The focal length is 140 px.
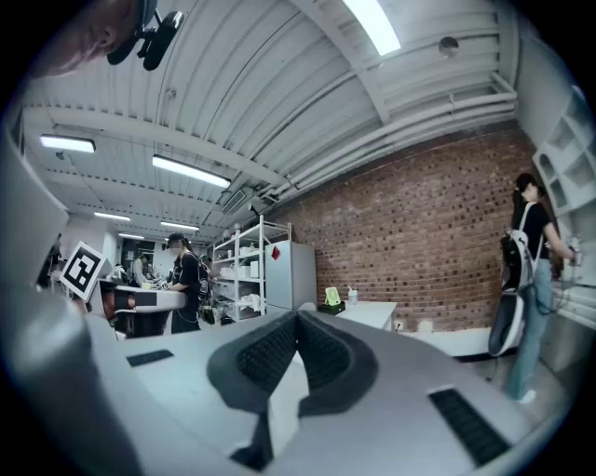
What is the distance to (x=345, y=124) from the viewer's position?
1472 millimetres

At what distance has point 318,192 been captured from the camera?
228.3 centimetres

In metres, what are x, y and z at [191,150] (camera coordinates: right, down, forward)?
(-1.429, -1.207, 1.412)

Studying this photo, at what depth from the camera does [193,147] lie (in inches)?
55.69

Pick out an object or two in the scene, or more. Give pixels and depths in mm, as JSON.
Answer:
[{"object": "table", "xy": [368, 314], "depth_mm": 1016}]

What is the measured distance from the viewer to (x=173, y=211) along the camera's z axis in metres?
3.348

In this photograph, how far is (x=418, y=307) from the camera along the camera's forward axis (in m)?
1.128

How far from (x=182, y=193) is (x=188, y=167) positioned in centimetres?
170.0

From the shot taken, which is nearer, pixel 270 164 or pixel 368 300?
pixel 368 300

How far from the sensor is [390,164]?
149.3cm

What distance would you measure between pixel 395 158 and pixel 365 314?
73.42 inches

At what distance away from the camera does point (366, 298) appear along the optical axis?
1.540 metres

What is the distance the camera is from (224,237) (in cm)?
350.4

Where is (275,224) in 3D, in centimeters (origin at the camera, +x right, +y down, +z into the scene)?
(-39.7, -26.9, 236.0)

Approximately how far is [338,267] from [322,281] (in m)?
0.332

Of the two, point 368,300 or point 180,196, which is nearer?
point 368,300

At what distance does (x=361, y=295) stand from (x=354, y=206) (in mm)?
1158
